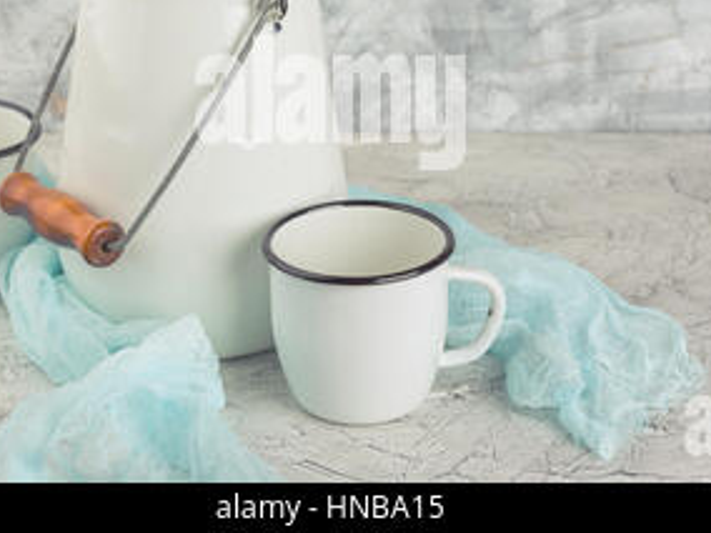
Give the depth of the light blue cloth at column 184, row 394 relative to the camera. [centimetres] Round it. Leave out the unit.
109

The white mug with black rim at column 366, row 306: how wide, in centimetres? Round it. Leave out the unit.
9

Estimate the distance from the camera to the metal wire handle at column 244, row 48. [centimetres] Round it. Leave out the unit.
111

